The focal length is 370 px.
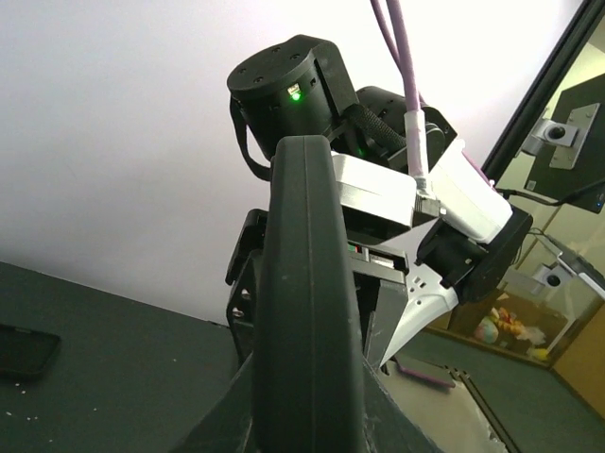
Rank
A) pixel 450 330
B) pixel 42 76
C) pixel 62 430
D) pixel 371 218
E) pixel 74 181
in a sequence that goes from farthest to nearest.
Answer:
pixel 450 330
pixel 74 181
pixel 42 76
pixel 62 430
pixel 371 218

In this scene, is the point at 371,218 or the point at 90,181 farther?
the point at 90,181

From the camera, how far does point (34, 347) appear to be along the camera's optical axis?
0.500 m

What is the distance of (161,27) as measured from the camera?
1.829 feet

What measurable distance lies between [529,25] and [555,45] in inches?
2.54

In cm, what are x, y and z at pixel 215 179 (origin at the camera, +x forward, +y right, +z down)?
(66.0, -15.7, -8.8)

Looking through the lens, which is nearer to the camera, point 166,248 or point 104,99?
point 104,99

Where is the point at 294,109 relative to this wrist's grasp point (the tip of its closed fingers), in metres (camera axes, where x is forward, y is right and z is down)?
(0.130, -0.006, -0.106)

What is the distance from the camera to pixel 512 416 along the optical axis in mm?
2377

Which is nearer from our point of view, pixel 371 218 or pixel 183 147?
pixel 371 218

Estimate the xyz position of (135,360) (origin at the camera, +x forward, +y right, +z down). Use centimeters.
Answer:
(55.5, -25.3, 19.9)

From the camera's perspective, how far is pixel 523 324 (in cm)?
332.3

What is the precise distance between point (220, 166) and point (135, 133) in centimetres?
14.8

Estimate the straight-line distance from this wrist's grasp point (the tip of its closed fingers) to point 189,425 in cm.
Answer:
49.0

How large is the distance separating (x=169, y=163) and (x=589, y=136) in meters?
0.717

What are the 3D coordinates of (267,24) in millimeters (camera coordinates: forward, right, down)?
(572, -57, -319)

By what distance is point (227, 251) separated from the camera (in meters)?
0.714

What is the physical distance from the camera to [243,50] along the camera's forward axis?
0.583 meters

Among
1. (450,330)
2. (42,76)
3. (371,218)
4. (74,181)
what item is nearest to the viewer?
(371,218)

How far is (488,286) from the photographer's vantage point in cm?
44.8

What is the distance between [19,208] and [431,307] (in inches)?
27.04

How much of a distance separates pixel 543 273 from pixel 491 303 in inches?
106.41

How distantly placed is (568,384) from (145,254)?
3782mm

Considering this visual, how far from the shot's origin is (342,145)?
271 mm

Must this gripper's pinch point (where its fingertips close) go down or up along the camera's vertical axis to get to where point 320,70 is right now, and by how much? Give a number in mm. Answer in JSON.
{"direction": "up", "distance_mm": 133}

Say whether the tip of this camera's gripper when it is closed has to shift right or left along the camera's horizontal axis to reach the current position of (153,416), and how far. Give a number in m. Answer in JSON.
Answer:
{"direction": "left", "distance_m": 0.199}

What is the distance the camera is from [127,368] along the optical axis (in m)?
0.536
